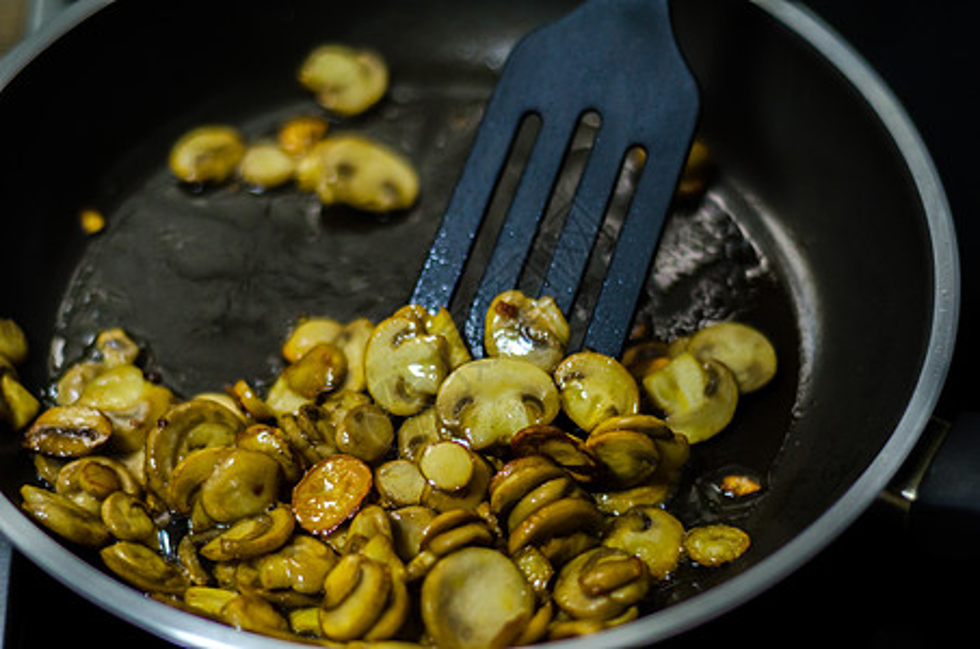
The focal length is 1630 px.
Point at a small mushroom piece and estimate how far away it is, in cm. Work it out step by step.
Position in the image: (496, 401)
Opposite edges: (438, 409), (557, 390)
Span in pixels = √((557 - 438)² + (409 - 390)²) = 121 px
True span ≈ 3.5 cm
Distance = focal length · true span / span in pixels = 1630 · 3.5 / 121 = 47.1 cm
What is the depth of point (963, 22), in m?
0.60
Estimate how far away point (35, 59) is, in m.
0.53
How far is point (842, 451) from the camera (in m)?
0.49
